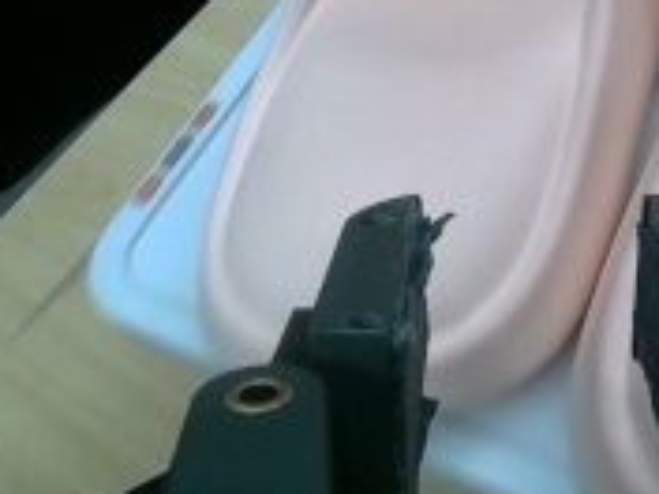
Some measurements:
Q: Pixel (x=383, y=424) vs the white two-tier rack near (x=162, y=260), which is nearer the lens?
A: pixel (x=383, y=424)
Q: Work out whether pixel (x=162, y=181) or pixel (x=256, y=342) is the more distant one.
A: pixel (x=162, y=181)
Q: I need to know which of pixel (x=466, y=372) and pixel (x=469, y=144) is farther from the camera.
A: pixel (x=469, y=144)
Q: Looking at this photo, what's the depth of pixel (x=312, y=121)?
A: 22.6 centimeters
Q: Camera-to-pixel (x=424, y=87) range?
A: 21.9 centimeters
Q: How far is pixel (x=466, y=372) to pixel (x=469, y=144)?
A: 6.3 centimeters
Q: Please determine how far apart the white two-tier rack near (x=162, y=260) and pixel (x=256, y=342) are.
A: 4.0 centimeters
